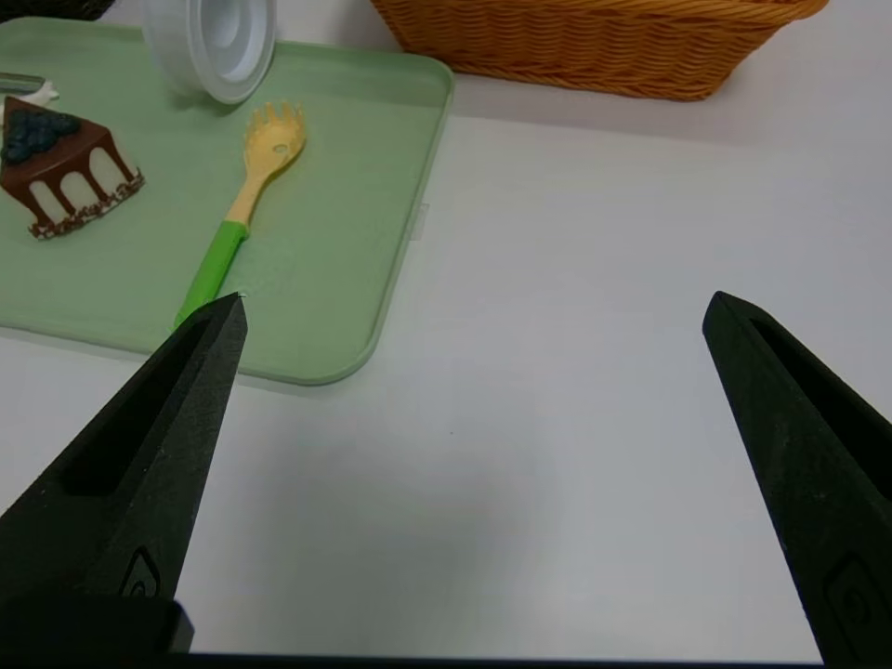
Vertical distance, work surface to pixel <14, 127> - 5.1 cm
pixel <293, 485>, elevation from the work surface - 0.0 cm
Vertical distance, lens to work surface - 28.2 cm
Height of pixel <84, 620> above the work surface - 22.2 cm
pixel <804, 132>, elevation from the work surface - 0.0 cm
